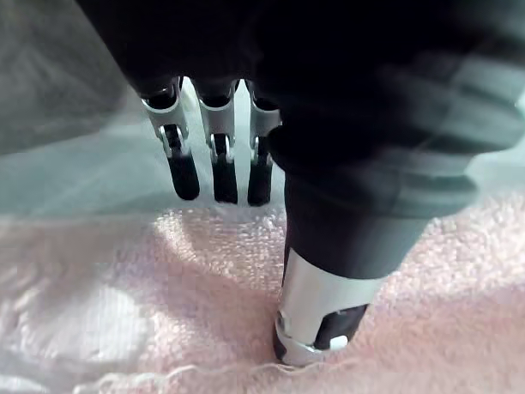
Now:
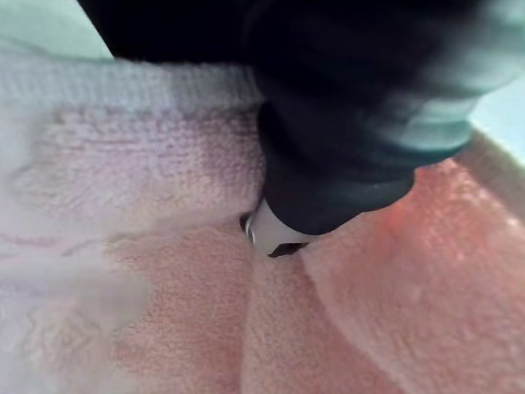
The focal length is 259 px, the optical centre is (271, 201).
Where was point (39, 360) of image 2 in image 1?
out of view
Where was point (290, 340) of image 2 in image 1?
out of view
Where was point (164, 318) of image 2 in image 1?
out of view
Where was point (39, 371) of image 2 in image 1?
out of view
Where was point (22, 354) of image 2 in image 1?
out of view
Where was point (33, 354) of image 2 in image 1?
out of view
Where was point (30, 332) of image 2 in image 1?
out of view
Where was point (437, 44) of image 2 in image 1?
on the gripper
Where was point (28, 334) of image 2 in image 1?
out of view
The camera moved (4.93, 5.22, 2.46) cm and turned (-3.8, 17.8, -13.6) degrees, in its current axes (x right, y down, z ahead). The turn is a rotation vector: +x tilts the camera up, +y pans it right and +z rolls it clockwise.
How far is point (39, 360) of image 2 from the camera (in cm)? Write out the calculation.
Match in image 1: out of view, so can't triangulate
Depth by eye ≈ 12.1 cm
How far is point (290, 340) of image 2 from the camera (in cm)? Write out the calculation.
Match in image 1: out of view, so can't triangulate
Depth by eye ≈ 10.9 cm
